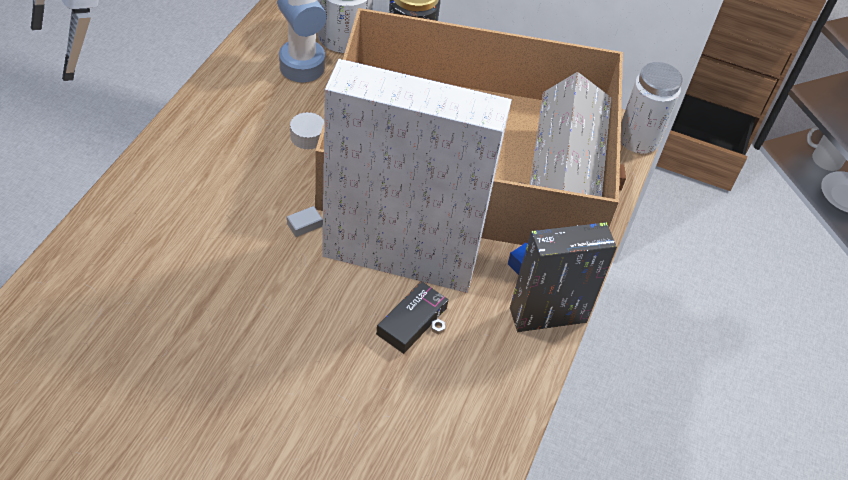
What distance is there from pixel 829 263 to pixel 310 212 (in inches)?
62.54

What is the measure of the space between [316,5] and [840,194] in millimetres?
1683

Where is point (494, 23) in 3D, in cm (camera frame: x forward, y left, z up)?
(200.6, -14.3, 44.1)

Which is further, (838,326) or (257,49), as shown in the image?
(838,326)

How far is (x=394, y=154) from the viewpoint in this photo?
114.3 centimetres

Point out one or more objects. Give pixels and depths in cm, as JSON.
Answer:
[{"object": "jar", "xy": [650, 107], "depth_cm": 142.6}]

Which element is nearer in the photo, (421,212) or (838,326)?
(421,212)

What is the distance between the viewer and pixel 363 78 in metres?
1.11

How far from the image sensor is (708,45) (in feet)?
7.96

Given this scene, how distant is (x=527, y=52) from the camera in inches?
58.52

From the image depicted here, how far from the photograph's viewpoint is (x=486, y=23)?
79.31 inches

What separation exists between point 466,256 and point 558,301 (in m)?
0.13

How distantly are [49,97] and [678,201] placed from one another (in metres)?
1.64

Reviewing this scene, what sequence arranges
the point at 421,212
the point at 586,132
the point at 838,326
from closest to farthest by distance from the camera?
the point at 421,212, the point at 586,132, the point at 838,326

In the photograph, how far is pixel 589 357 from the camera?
2201 mm

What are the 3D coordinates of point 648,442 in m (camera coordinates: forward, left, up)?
(2.083, -0.474, -0.428)

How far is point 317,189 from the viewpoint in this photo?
1346mm

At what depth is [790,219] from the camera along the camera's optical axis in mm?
2515
